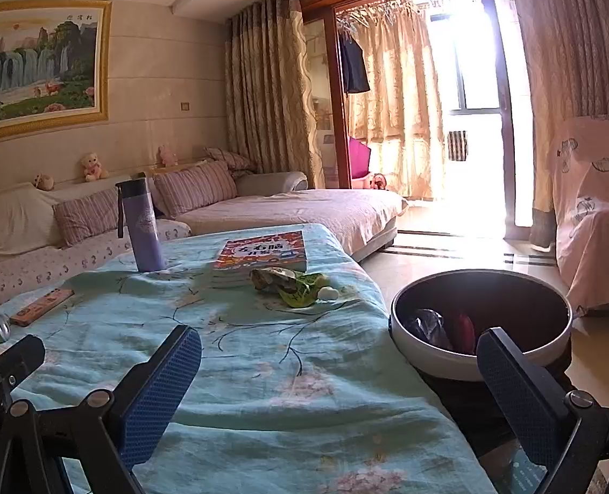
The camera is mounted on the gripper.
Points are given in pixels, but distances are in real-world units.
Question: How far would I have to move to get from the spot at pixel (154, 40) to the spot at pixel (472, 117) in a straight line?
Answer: Best guess: 331.6 cm.

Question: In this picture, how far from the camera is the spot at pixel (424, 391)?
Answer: The spot at pixel (424, 391) sits about 23.7 cm away.

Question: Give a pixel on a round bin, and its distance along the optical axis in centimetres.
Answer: (481, 321), 39.1 cm

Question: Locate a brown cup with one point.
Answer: I'd need a view that shows the brown cup, and this one doesn't.

